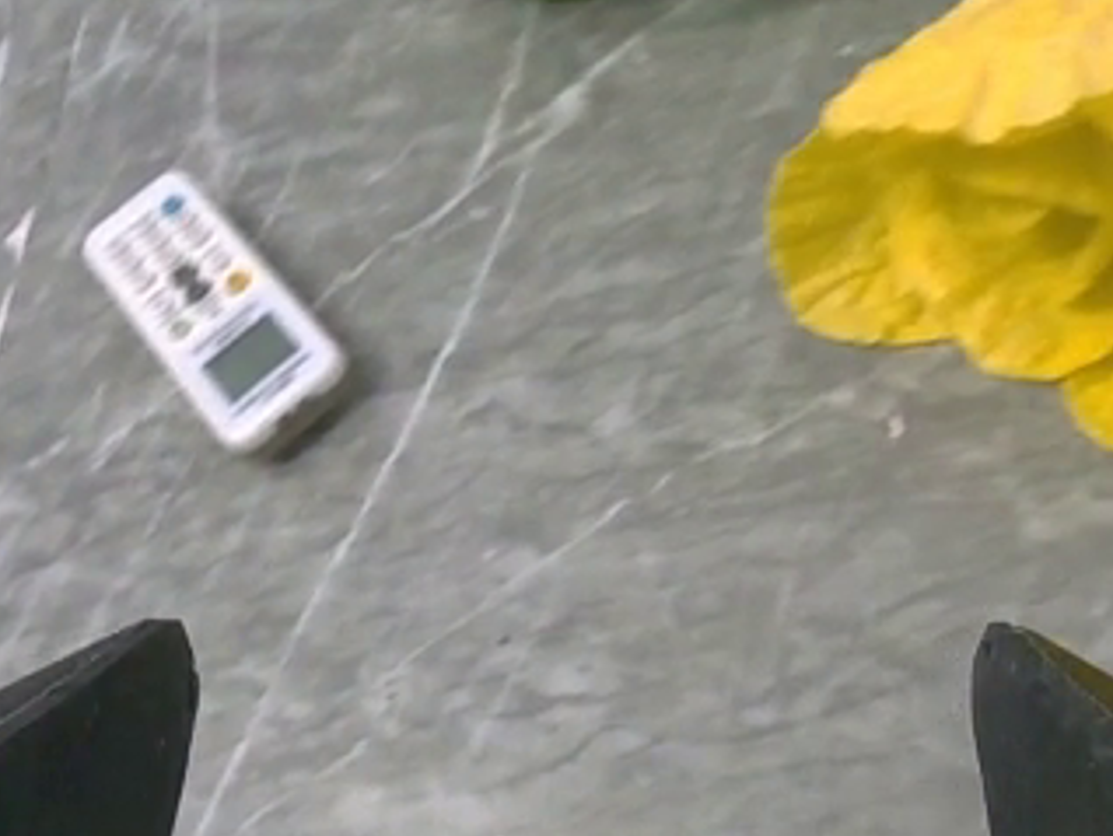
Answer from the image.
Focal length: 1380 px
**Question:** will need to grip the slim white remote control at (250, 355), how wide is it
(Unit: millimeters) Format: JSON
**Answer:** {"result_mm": 48}

